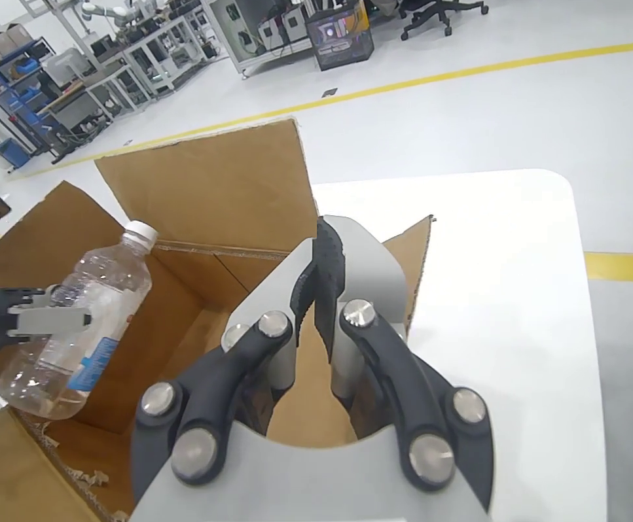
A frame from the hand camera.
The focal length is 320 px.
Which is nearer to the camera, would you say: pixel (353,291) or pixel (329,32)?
pixel (353,291)
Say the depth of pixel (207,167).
28 cm
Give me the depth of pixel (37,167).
467 cm
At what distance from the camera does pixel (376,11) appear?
283 cm
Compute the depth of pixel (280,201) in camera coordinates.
26 cm
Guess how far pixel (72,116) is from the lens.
443 cm
